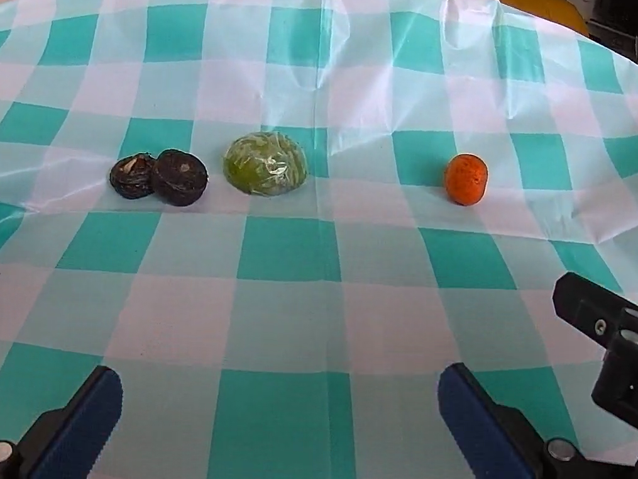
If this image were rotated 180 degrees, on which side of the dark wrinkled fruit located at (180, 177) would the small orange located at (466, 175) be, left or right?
left
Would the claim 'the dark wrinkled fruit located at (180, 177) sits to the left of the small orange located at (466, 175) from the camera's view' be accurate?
yes
